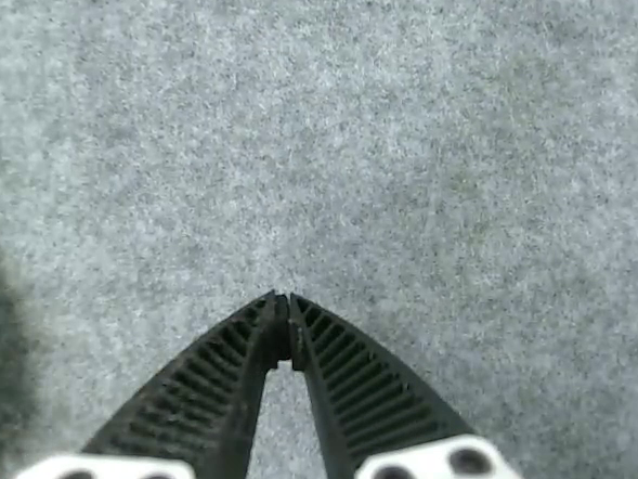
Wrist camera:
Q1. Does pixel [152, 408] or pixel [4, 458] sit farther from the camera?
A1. pixel [4, 458]

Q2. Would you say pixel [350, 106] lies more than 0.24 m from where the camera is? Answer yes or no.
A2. no

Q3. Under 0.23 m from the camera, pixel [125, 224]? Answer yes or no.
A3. yes

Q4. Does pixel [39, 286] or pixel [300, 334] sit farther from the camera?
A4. pixel [39, 286]

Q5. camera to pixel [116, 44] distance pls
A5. 0.164 m

